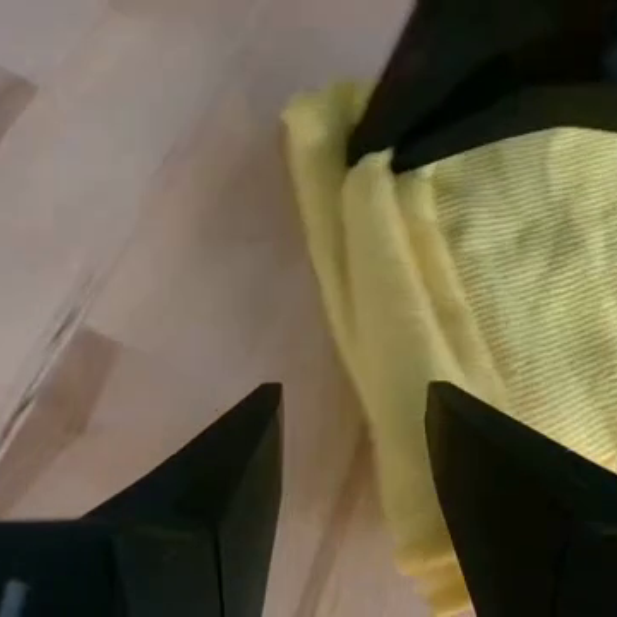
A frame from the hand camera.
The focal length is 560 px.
Query: Looking at the image, how far left or right of the fingertips is the towel at column 557, row 293?
(A) 7 cm to the left
(B) 7 cm to the right
Result: B
Query: From this vantage point, how far off is the towel at column 557, row 293?
(A) 10 cm
(B) 18 cm
Result: B
